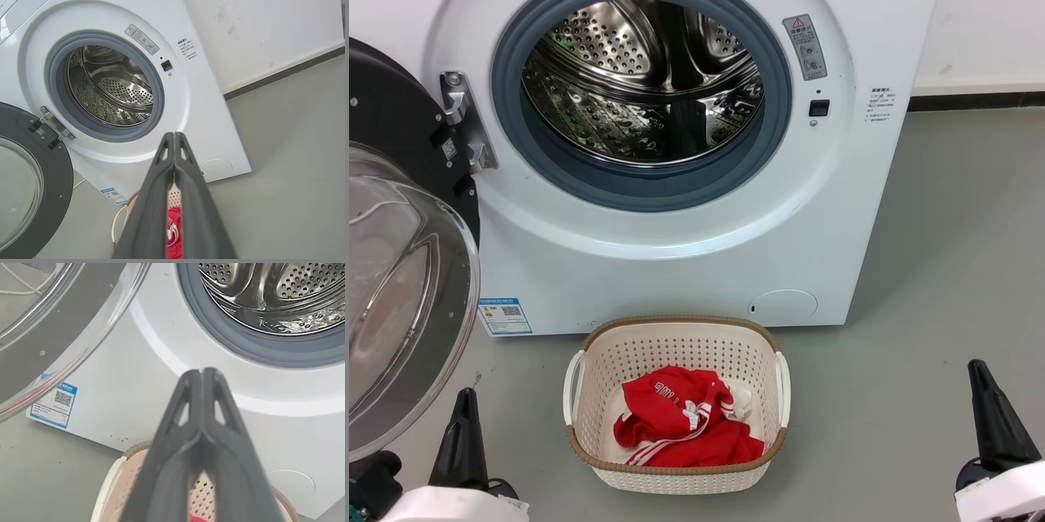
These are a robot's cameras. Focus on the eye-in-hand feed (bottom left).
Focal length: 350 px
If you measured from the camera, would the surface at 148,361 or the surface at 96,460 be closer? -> surface at 148,361
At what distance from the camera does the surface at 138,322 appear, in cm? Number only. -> 50.8
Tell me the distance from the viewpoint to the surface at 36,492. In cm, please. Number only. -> 62.2
